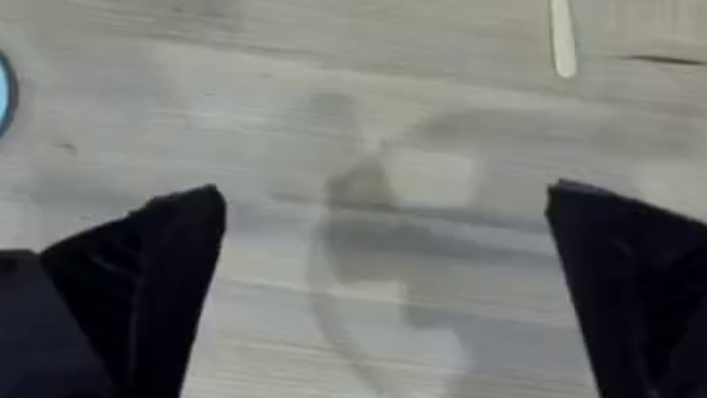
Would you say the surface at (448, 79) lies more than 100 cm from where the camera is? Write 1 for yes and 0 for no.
0

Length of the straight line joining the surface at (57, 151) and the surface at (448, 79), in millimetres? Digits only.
255

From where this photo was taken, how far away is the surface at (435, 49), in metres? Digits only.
0.452

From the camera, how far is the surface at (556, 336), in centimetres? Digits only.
46.7

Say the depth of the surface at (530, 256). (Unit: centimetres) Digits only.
46.2

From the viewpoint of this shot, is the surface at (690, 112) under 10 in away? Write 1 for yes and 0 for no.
0

